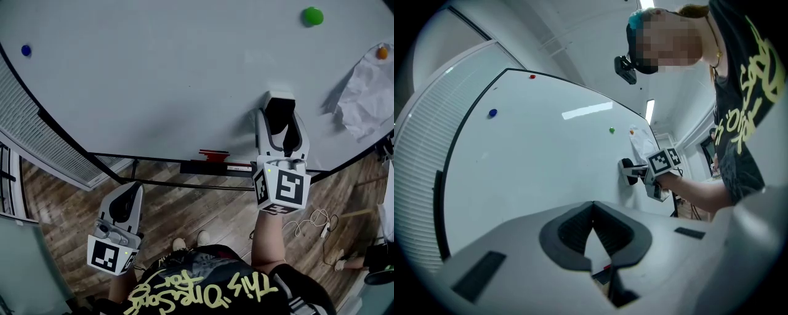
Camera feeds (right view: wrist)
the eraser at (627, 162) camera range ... 14.3 in
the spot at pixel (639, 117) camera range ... 30.7 in
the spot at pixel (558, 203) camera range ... 8.9 in
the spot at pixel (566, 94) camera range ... 15.9 in
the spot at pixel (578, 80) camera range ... 67.8 in
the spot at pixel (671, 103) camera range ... 81.5 in
